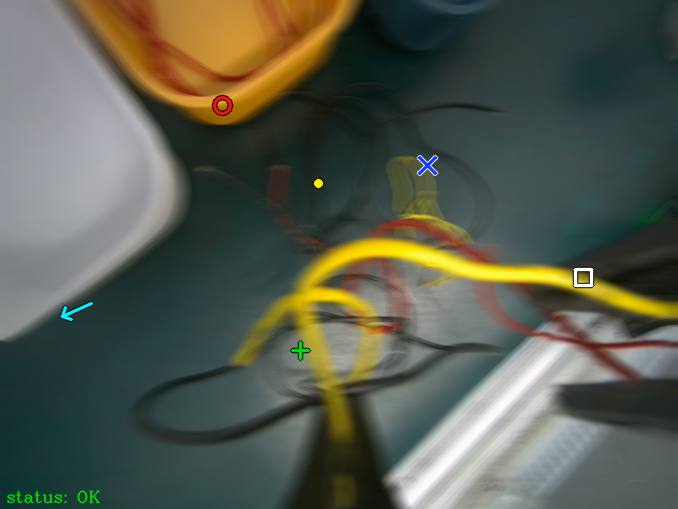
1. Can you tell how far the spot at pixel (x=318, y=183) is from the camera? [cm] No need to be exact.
24cm
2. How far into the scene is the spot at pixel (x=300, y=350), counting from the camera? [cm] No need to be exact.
25cm
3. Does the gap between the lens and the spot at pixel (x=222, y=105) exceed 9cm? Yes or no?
yes
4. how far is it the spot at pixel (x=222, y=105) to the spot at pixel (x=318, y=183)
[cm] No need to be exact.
10cm
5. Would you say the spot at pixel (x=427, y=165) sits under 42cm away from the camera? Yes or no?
yes
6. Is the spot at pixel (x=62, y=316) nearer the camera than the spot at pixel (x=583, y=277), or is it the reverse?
the spot at pixel (x=583, y=277)
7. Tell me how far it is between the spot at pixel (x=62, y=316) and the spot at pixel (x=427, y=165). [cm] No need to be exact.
32cm
